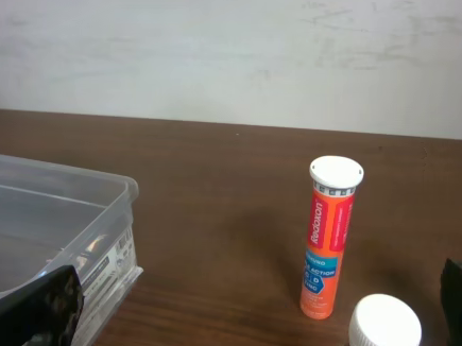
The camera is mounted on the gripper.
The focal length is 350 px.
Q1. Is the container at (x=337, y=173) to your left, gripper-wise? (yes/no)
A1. no

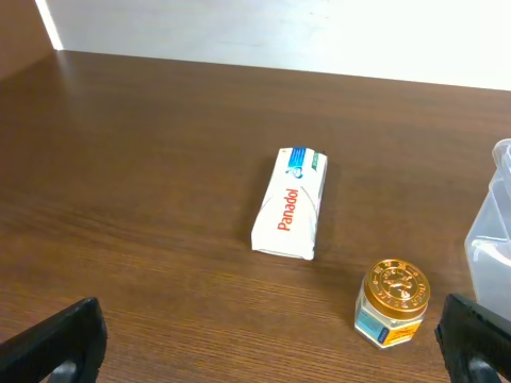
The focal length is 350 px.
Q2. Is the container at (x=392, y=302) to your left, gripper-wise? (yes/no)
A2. no

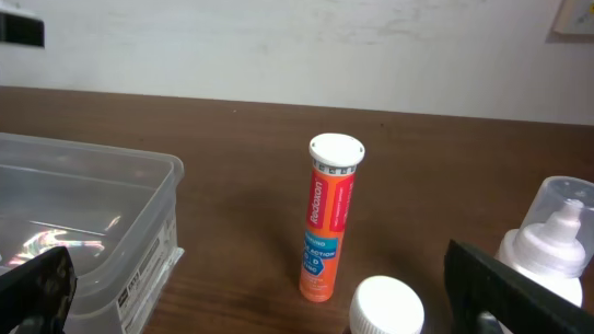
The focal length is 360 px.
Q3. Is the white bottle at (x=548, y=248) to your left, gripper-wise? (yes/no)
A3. no

